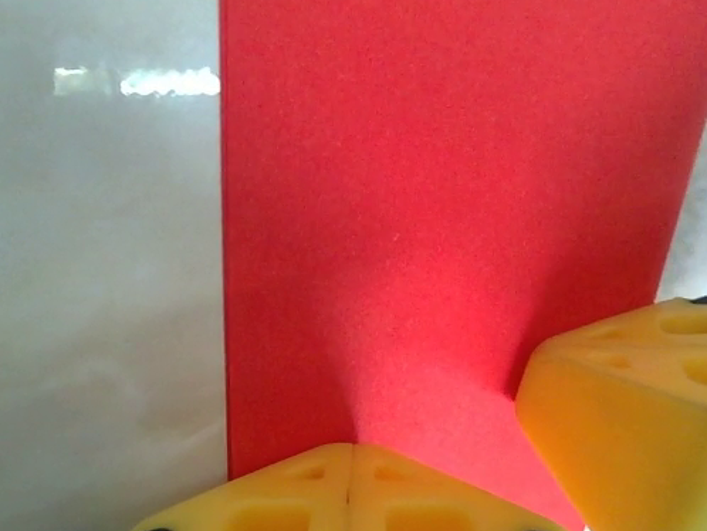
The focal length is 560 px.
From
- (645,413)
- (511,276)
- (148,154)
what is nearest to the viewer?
(148,154)

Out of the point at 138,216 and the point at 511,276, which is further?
the point at 511,276

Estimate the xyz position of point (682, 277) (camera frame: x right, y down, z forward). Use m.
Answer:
(0.089, 0.003, 0.151)

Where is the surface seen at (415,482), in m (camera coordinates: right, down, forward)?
(0.008, 0.030, 0.076)

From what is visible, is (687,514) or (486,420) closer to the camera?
(687,514)

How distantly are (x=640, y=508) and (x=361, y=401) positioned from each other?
1.63 inches

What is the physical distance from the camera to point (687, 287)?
15.6cm

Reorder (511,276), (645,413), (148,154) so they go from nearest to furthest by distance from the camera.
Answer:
(148,154) < (645,413) < (511,276)

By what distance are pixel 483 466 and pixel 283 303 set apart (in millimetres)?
68

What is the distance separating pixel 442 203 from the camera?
82 millimetres

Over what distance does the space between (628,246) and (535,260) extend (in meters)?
0.035

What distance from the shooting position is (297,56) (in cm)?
6.0

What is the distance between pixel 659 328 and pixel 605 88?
44 mm

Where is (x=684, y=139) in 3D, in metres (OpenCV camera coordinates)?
(0.072, -0.027, 0.122)

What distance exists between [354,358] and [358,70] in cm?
4.0

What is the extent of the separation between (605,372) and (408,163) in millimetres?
45

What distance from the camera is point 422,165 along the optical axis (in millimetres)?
77

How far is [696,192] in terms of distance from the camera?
0.137 m

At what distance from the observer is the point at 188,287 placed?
63mm

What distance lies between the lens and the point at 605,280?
0.400 ft

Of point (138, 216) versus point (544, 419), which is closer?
point (138, 216)

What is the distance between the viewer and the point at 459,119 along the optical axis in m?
0.078

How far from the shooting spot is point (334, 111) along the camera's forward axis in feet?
0.214
